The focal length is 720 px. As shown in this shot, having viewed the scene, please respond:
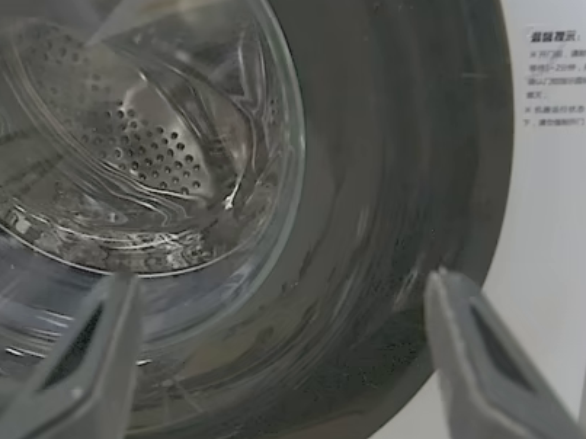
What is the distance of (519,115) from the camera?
362mm

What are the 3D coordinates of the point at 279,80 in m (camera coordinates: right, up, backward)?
(-0.008, 0.072, -0.379)

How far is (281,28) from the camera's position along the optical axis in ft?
1.161

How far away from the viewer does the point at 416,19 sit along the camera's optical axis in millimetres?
319

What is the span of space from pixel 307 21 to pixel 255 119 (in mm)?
89

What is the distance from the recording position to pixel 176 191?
1.542 ft

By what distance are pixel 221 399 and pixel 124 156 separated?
16.9 centimetres

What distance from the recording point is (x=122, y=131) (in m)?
0.461

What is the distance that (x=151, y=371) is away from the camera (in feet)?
1.491

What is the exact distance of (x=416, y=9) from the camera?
317mm

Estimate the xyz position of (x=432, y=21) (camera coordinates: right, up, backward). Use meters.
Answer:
(0.060, 0.085, -0.317)

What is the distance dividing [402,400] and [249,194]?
0.496 feet

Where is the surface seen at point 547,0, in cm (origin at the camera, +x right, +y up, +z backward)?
(11.7, 10.1, -34.1)

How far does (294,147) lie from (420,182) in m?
0.075

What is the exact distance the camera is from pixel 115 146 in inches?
18.36

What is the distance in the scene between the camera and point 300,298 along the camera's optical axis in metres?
0.405

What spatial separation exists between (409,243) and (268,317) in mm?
104
